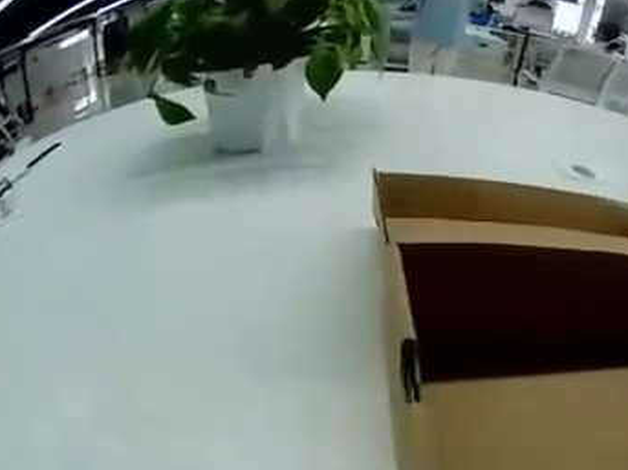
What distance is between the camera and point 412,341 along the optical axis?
13.5 cm

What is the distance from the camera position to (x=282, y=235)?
0.368 metres

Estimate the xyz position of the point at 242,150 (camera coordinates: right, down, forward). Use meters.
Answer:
(-0.109, -0.125, 0.553)

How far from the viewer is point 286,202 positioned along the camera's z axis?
16.42 inches

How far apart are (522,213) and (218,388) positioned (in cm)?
29.9

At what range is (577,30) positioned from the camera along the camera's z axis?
3994mm

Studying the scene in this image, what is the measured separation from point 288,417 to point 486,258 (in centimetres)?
14.6

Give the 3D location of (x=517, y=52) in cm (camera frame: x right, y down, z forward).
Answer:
(160.0, -177.1, 287.2)

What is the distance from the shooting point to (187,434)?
211 mm

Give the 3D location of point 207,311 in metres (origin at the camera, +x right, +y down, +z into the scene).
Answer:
(-0.086, 0.055, 0.296)

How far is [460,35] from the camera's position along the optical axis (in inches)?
93.47

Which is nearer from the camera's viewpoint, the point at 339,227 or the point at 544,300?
the point at 544,300

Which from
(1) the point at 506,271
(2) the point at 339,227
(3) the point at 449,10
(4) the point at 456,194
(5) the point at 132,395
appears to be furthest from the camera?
(3) the point at 449,10

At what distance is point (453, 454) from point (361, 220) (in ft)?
0.802

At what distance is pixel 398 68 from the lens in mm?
2844

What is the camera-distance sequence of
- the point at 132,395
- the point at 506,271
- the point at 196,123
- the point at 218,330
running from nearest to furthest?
the point at 506,271, the point at 132,395, the point at 218,330, the point at 196,123

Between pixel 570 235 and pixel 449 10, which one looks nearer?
pixel 570 235

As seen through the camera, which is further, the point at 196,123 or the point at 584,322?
the point at 196,123

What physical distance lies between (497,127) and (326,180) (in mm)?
358

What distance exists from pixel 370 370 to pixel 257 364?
77 mm

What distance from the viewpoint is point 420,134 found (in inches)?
22.33

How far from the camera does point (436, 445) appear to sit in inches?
6.92

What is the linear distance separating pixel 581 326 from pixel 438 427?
4.76 inches
